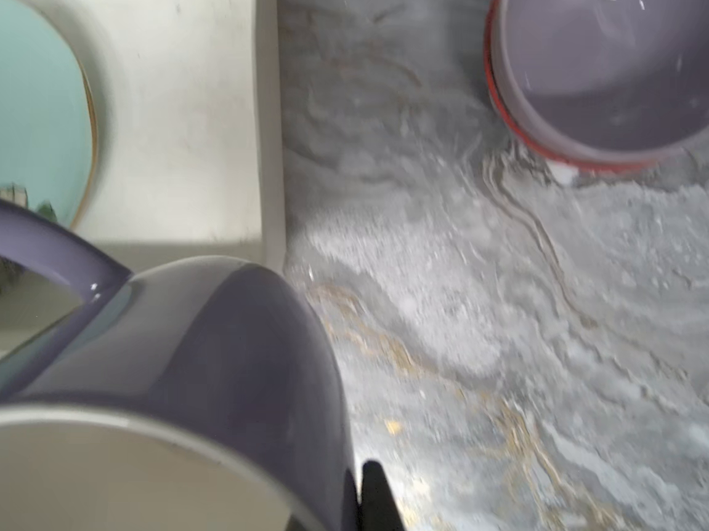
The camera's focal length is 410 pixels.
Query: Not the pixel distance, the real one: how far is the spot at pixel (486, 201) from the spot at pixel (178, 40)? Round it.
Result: 9 inches
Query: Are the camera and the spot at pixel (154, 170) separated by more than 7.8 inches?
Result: yes
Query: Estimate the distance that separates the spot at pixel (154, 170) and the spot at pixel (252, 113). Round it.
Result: 3 inches
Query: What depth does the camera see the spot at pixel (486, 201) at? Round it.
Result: 10 inches
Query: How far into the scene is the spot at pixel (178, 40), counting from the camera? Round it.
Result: 11 inches
